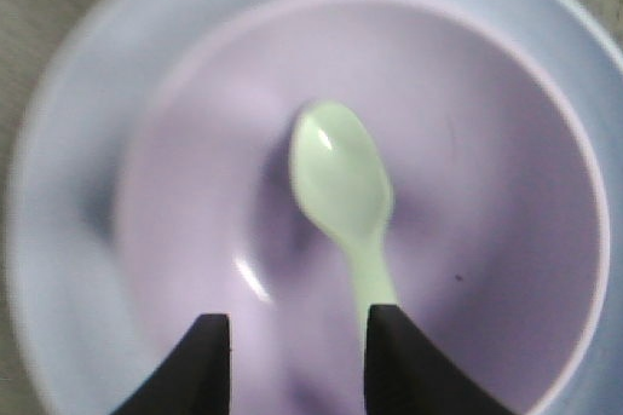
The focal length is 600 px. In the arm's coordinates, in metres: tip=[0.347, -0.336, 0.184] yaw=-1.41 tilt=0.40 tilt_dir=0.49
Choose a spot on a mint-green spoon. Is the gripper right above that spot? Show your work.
Mint-green spoon: at (341, 188)
Spot straight below the gripper: (326, 285)
Gap right in the picture ≈ 0.006 m
Gap up in the picture ≈ 0.035 m
Picture right, in the arm's axes = (cos(yaw), sin(yaw)) = (cos(-1.41), sin(-1.41)) = (0.160, -0.987)
Picture up, in the arm's axes = (-sin(yaw), cos(yaw)) = (0.987, 0.160)
Move = gap right × picture right + gap up × picture up = 0.006 × (0.160, -0.987) + 0.035 × (0.987, 0.160) = (0.036, 0.000) m
Target = tip + move = (0.347, -0.336) + (0.036, 0.000) = (0.383, -0.336) m
Length of the move = √(0.036² + 0.000²) = 0.036 m
Lined up (within 0.02 m)? 0.036 ≥ 0.02, so no
